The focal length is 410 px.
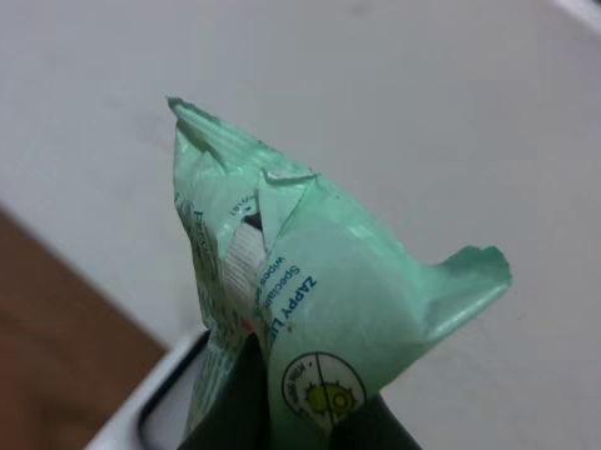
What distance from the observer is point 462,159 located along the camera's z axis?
0.783ft

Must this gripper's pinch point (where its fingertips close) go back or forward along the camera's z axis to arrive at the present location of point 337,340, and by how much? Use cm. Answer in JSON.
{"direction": "back", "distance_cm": 2.6}

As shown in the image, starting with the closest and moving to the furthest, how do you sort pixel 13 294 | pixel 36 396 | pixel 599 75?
1. pixel 599 75
2. pixel 36 396
3. pixel 13 294

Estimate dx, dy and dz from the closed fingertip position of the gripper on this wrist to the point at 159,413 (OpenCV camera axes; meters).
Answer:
(-0.071, 0.063, 0.112)

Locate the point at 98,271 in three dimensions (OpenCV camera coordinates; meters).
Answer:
(-0.157, 0.036, 0.312)

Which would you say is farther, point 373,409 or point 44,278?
point 44,278

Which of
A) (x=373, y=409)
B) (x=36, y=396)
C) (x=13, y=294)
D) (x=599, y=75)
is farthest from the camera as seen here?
(x=13, y=294)

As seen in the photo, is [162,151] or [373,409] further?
[162,151]

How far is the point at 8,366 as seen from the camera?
0.25 metres

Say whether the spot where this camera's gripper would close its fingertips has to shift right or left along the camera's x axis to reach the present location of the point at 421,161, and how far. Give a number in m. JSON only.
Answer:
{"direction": "right", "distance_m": 0.074}

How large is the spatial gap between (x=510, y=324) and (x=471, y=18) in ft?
0.60

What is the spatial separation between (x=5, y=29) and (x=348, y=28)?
0.24 meters

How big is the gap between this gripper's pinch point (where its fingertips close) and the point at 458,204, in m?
0.18

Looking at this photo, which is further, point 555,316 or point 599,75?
point 555,316

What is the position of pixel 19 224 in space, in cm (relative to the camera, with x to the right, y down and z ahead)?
(-23.1, -0.1, 32.7)

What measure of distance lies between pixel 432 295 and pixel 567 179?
0.670 ft

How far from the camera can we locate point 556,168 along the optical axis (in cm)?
23.0

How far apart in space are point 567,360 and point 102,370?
1.005 feet

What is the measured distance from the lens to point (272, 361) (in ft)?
0.24

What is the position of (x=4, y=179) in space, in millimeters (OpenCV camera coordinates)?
(-233, -36, 312)

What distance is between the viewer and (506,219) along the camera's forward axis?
241 mm

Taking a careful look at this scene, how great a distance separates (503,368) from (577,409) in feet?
0.17

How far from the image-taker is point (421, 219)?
251 millimetres

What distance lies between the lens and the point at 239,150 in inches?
3.69

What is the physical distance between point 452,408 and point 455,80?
0.21 m

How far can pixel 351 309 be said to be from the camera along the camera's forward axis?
71mm

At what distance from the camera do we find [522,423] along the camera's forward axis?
0.27m
